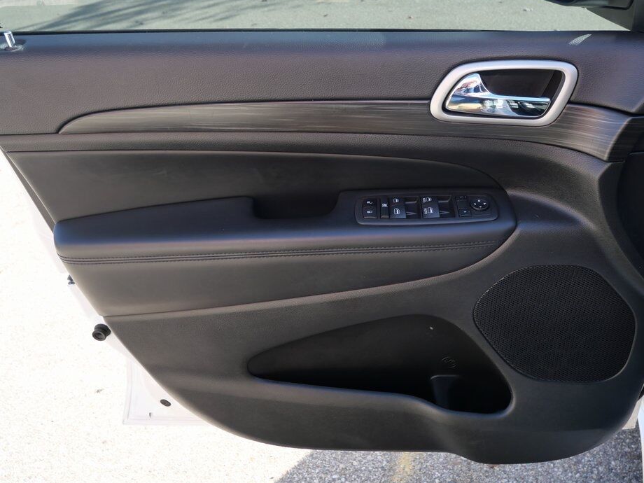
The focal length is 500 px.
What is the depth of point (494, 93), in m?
0.585
